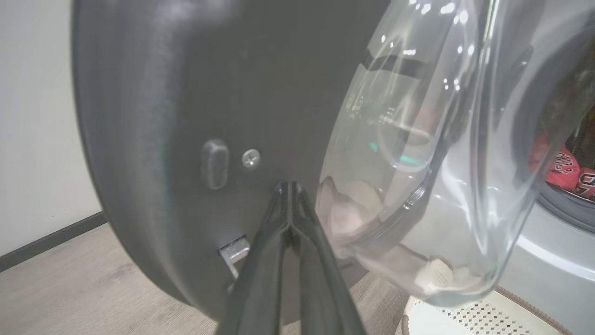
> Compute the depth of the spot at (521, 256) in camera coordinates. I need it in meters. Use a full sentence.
The spot at (521, 256) sits 0.435 m from the camera.
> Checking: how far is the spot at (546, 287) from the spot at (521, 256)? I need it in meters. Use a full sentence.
The vector from the spot at (546, 287) to the spot at (521, 256) has a length of 0.080 m.
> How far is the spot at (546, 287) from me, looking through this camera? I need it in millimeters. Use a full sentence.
Along the camera's viewing axis, the spot at (546, 287) is 424 mm out.
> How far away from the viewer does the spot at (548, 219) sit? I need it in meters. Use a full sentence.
The spot at (548, 219) appears at a camera distance of 0.393 m.
